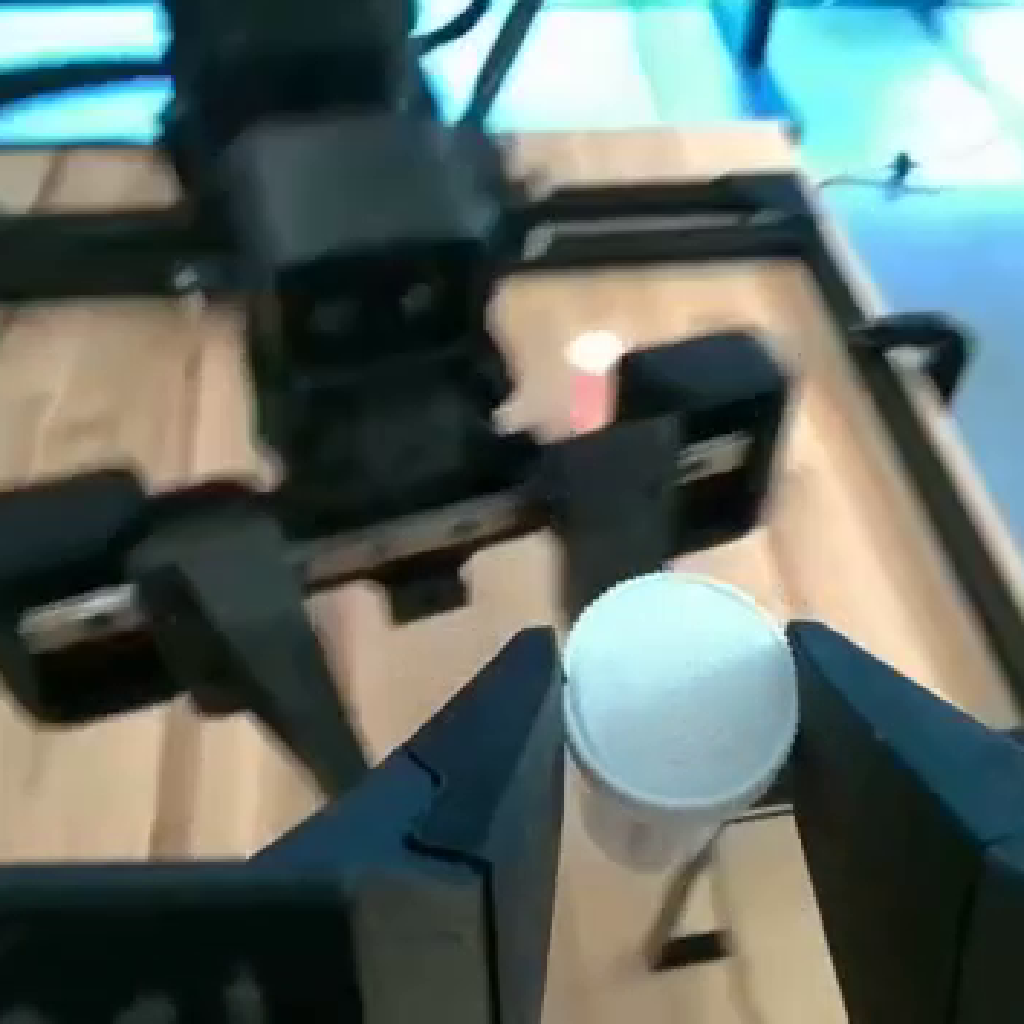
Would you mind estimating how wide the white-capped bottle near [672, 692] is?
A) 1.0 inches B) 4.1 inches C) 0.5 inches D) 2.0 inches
A
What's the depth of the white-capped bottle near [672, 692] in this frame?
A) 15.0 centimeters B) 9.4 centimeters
B
